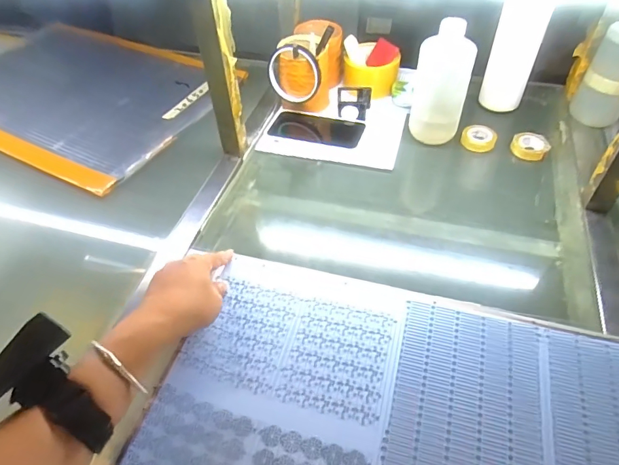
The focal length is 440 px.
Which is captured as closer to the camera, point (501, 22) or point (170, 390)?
point (170, 390)

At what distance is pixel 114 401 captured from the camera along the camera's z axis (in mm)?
339

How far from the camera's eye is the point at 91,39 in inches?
36.62

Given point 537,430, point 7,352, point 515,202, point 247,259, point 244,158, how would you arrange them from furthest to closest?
point 244,158
point 515,202
point 247,259
point 537,430
point 7,352

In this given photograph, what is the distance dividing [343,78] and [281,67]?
12.5 centimetres

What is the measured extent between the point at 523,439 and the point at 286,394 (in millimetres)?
215

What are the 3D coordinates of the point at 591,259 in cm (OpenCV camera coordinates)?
(33.2, 3.2, 51.7)

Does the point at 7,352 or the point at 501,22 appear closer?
the point at 7,352

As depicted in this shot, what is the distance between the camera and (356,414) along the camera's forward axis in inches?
15.96

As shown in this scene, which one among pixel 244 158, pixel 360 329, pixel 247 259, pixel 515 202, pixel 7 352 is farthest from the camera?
pixel 244 158

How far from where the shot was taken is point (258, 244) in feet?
1.806

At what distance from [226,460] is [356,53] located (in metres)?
0.650

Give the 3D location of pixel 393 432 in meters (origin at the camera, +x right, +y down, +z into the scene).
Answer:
(0.075, 0.179, 0.393)

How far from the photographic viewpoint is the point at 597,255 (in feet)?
1.718

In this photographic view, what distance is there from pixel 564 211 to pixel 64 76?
0.902m

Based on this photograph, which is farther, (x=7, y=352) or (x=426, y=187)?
(x=426, y=187)

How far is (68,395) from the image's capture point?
1.015 ft

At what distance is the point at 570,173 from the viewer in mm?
609

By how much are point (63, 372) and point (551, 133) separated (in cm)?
70.1

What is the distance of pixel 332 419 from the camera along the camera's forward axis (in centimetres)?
40.4

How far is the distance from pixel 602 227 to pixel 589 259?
0.063 meters

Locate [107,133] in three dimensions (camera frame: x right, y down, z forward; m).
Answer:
(-0.335, -0.165, 0.727)

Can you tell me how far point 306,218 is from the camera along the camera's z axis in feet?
1.904
